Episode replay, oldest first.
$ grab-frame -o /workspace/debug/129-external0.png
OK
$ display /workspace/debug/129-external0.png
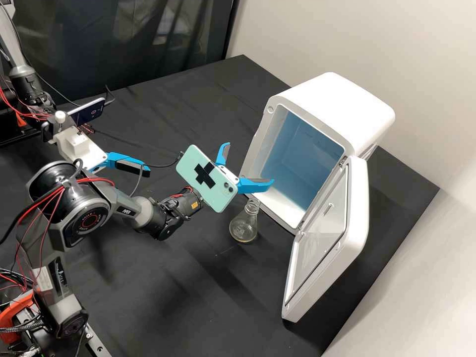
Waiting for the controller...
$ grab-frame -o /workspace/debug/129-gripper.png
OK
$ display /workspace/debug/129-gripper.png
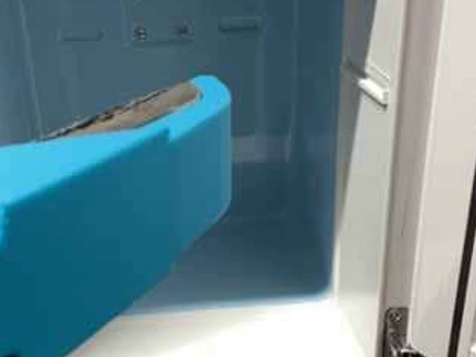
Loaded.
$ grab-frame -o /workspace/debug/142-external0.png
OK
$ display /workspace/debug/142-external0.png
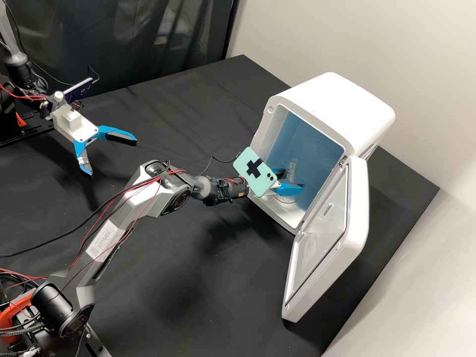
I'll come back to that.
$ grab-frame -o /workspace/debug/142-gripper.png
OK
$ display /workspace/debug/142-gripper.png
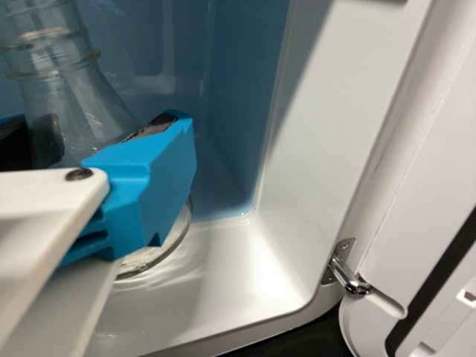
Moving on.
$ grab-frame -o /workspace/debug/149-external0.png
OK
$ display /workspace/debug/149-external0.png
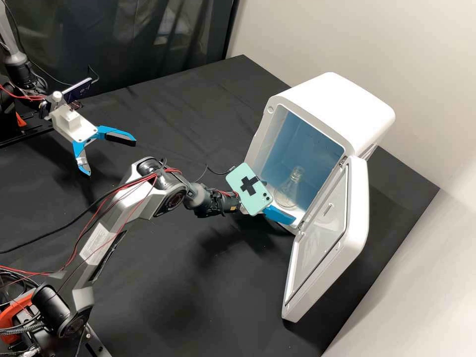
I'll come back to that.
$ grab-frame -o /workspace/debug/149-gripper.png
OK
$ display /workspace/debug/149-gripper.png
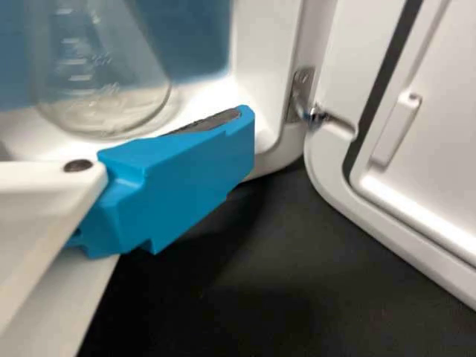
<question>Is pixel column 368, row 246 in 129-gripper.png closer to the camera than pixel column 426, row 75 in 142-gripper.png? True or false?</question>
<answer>False.</answer>
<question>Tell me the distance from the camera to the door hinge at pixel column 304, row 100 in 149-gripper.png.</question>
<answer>~16.5 centimeters.</answer>
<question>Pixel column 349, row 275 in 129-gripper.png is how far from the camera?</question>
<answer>~37.9 centimeters.</answer>
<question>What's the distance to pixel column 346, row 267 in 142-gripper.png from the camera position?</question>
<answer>~16.2 centimeters.</answer>
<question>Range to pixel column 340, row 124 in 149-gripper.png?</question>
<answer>~15.6 centimeters.</answer>
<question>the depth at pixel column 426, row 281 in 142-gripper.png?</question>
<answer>~13.5 centimeters.</answer>
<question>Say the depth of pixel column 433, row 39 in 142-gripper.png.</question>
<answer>~11.6 centimeters.</answer>
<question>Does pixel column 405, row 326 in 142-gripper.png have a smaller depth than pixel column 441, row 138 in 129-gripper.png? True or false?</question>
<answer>True.</answer>
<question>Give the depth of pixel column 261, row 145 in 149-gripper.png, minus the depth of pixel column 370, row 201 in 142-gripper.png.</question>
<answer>3.0 centimeters.</answer>
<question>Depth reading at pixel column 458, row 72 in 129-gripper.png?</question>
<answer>~27.8 centimeters.</answer>
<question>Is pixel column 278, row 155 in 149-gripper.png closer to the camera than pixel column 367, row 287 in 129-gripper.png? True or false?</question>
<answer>True.</answer>
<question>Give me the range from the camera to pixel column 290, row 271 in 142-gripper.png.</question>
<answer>~18.4 centimeters.</answer>
